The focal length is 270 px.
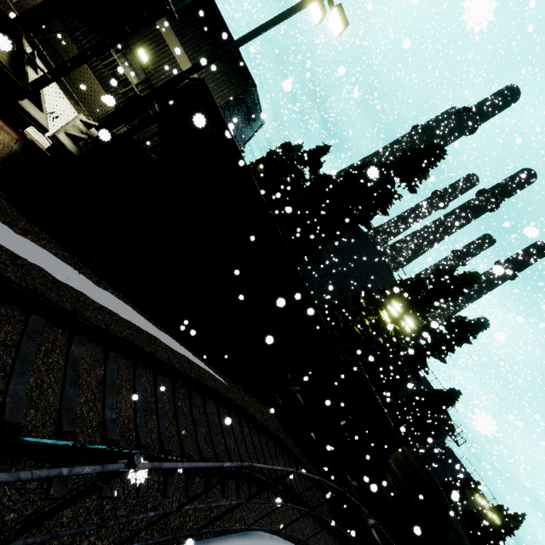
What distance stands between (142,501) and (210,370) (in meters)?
5.53

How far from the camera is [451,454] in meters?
43.2

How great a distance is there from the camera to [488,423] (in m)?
1.57

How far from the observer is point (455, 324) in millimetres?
23109

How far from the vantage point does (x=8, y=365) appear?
3529 mm

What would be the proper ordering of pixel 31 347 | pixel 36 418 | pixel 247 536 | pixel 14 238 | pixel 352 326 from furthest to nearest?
1. pixel 352 326
2. pixel 247 536
3. pixel 14 238
4. pixel 31 347
5. pixel 36 418

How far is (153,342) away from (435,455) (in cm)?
5473

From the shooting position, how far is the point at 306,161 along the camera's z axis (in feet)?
53.6

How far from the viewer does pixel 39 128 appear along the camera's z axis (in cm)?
471

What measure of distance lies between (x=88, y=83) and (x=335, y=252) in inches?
822

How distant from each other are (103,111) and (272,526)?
55.6ft

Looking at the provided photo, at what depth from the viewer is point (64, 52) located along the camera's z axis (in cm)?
1158

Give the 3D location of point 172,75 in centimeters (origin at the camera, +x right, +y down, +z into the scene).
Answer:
(-457, -901, 1245)

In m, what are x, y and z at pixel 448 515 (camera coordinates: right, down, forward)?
(7.77, 10.75, 12.05)

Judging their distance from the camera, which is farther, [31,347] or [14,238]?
[14,238]

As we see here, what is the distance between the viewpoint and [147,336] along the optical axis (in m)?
7.13

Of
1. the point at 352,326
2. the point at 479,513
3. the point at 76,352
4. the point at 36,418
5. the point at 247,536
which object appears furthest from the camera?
the point at 479,513

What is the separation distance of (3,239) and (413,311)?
22088 mm

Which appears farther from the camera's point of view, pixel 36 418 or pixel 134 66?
pixel 134 66

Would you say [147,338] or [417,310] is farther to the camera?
[417,310]

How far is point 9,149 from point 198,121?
5.37m

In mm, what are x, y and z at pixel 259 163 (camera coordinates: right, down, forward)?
(-1383, -11470, 28562)

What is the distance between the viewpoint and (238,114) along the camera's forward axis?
55.0 feet
